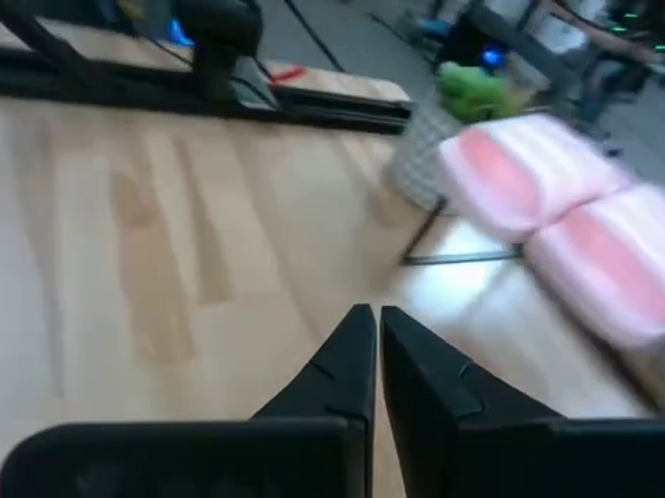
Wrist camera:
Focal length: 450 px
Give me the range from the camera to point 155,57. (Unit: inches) roughly 23.7 inches
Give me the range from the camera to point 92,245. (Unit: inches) roughly 15.0 inches
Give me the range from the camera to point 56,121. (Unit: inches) roughly 18.6 inches
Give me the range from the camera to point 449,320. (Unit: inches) roughly 18.5 inches
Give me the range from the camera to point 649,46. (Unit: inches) roughly 120.9 inches
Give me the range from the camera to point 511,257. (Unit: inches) roughly 23.4 inches
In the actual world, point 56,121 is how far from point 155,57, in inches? roughly 7.3 inches
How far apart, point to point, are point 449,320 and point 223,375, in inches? roughly 9.5 inches
